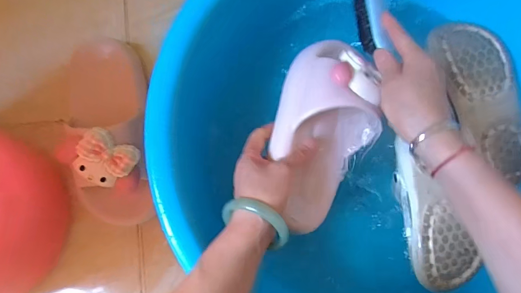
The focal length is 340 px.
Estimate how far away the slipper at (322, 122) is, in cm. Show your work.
Edges: (346, 44), (300, 234)
Actual span parallel to the image plane ≈ 22.4 cm
Span in the image = √((346 − 300)² + (234 − 44)²) = 195 px
Depth = focal length × actual span / span in the image = 340 × 22.4 / 195 = 39.1 cm
